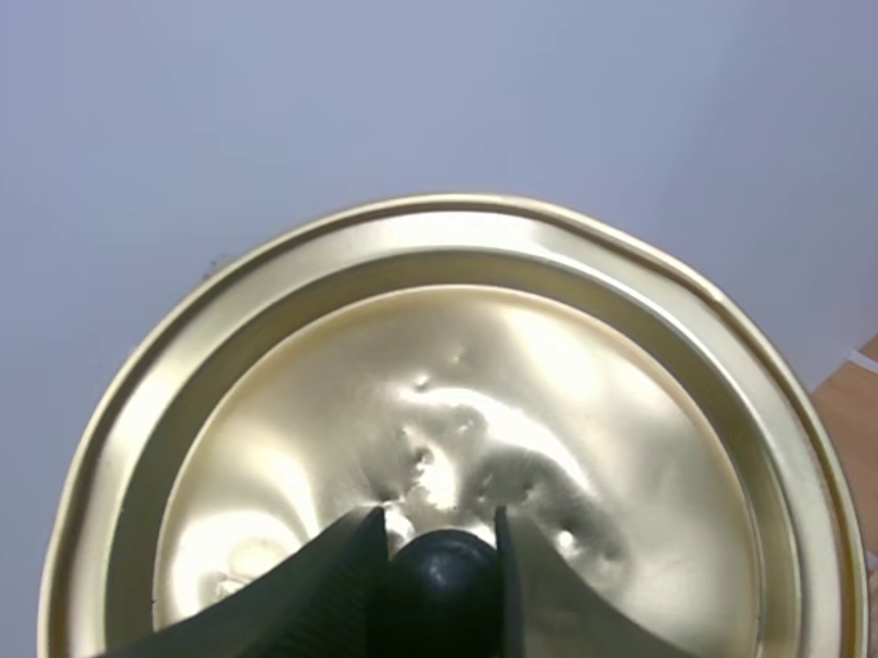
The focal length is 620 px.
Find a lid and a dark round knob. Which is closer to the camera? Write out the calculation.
Lid: at (442, 359), depth: about 14.6 cm
Dark round knob: at (435, 606), depth: about 10.7 cm
Compare the depths: 10.7 < 14.6
Answer: dark round knob
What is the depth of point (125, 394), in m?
0.137
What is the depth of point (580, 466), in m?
0.140
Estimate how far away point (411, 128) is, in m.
0.257
